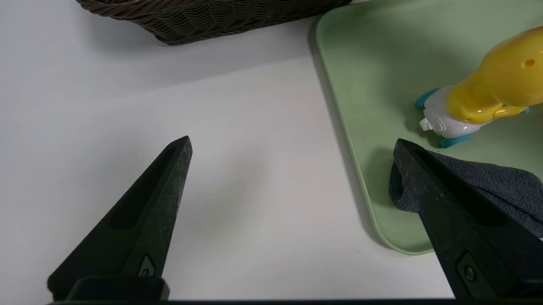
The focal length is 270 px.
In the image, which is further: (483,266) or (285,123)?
(285,123)

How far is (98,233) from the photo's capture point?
0.070m

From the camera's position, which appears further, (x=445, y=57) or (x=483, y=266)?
(x=445, y=57)

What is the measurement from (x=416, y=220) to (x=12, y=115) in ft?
1.448

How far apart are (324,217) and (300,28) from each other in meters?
0.215

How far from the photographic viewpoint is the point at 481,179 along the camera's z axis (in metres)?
0.209

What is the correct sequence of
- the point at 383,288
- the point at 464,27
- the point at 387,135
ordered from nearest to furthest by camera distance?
1. the point at 383,288
2. the point at 387,135
3. the point at 464,27

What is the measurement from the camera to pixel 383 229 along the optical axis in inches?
9.97

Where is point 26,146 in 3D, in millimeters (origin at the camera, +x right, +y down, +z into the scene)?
(-265, -9, 293)

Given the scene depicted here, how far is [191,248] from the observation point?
0.258 m

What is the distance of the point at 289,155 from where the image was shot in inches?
10.95

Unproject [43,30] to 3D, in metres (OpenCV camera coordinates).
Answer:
(-0.279, -0.151, 0.331)

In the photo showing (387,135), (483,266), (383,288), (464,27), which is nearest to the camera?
(483,266)

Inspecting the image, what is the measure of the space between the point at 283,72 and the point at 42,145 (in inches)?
10.77

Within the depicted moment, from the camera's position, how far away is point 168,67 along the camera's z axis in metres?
0.310

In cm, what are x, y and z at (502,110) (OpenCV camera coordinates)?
(19.4, -3.7, 22.7)

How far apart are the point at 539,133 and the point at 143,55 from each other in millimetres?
429

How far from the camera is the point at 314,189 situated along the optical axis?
26.8 centimetres

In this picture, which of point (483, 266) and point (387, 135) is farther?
point (387, 135)

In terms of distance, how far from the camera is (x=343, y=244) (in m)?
0.254

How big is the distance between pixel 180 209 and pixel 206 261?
0.055m

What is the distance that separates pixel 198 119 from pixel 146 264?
23.2 cm

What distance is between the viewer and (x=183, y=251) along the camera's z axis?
0.258m
